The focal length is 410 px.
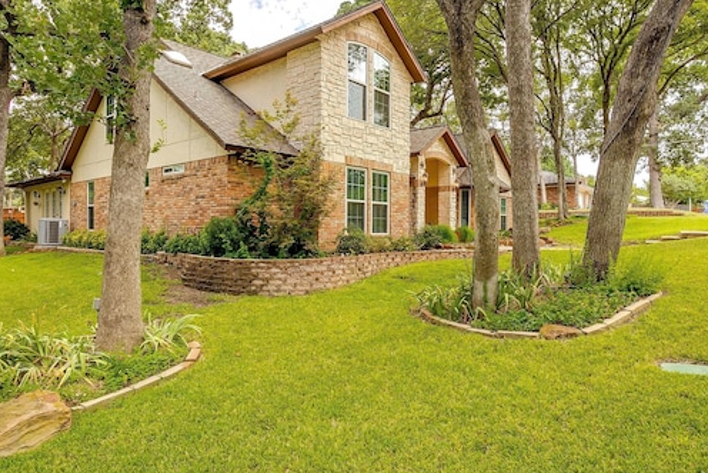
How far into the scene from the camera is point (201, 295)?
857 centimetres

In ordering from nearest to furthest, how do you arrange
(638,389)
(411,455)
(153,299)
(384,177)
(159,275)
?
(411,455) < (638,389) < (153,299) < (159,275) < (384,177)

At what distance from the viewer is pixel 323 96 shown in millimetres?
10981

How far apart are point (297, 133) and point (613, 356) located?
31.2 ft

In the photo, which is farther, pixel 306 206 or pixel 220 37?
pixel 220 37

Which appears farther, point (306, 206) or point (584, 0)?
point (584, 0)

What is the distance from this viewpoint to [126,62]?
464 cm

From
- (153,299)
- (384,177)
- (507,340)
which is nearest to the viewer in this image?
(507,340)

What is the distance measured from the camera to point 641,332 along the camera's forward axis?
4.67 metres

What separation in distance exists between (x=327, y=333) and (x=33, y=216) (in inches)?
829

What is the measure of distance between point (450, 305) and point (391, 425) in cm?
287

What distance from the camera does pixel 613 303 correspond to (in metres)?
5.45

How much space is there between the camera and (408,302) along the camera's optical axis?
7169mm

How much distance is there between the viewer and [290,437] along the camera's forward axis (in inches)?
126

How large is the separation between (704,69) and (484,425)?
22.3m

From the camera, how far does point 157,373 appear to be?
14.5 feet

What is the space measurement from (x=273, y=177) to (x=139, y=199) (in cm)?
461

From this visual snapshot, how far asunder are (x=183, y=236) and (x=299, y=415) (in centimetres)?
898

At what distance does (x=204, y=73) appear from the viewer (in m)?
13.8

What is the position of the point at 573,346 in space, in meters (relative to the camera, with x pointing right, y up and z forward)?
(2.44, -1.22, 4.44)

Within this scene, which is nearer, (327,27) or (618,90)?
(618,90)

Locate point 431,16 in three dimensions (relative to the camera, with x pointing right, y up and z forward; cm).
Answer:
(318, 894, 1647)

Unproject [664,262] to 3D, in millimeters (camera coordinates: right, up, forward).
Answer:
(6103, -503, 7791)
